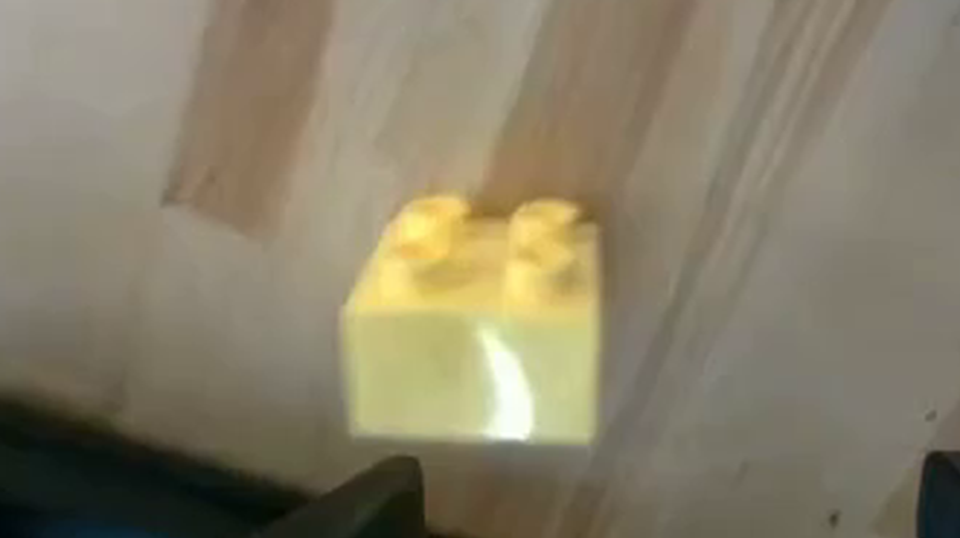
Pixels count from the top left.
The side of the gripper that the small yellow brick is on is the left.
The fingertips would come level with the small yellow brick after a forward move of 16mm.
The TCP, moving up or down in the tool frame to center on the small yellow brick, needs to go 15mm up.
